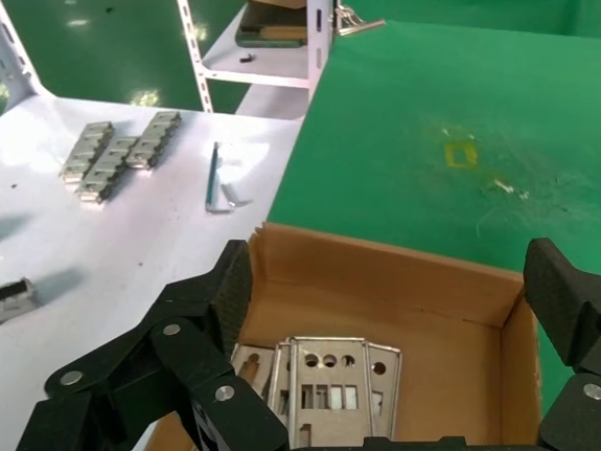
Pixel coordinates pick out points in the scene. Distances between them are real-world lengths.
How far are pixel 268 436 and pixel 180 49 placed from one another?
2423mm

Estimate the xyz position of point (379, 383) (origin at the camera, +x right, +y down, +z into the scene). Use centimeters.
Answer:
(4.9, 9.6, 27.1)

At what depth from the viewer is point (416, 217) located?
0.375 meters

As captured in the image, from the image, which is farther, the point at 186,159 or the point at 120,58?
the point at 120,58

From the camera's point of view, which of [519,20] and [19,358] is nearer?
[19,358]

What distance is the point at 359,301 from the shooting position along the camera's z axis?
0.318 meters

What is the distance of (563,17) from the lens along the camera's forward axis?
0.983m

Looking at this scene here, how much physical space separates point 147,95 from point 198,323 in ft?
6.769

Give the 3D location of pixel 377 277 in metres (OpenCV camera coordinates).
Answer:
(0.052, 0.035, 0.301)

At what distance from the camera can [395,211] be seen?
0.382 m

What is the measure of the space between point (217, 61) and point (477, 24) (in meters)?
0.824

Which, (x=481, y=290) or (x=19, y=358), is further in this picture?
(x=19, y=358)

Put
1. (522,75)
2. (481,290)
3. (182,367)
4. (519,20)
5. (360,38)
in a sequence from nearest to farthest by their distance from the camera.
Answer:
(182,367)
(481,290)
(522,75)
(360,38)
(519,20)

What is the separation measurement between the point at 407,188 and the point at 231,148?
31.5 cm

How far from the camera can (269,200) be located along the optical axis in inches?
22.15

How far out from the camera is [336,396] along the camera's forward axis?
259 millimetres

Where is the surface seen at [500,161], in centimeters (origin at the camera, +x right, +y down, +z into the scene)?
(19.2, -6.2, 41.7)

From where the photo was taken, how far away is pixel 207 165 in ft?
2.017

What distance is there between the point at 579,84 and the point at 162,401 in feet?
1.880

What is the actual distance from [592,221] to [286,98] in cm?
156.9

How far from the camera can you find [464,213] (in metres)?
0.374

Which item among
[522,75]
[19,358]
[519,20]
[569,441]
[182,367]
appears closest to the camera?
[569,441]

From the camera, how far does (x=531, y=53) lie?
55.3 cm
